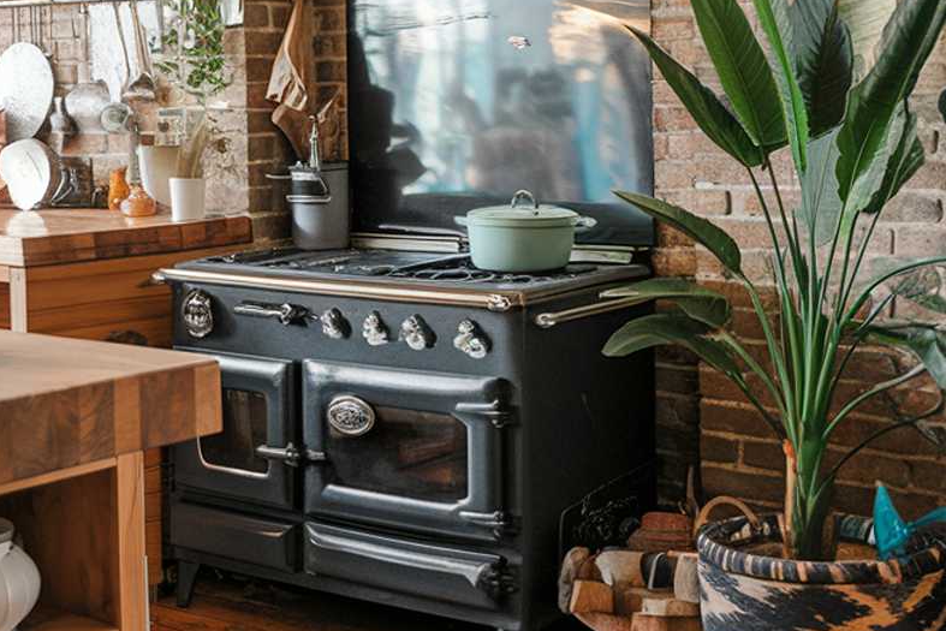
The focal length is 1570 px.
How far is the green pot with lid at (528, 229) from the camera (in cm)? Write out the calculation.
Edge pixels: (463, 225), (594, 225)
Physical size: about 31.3 cm
Size in the image = 594 - 463 = 131 px
Distance from the camera = focal length * physical size / size in the image = 1570 * 31.3 / 131 = 375.1 cm
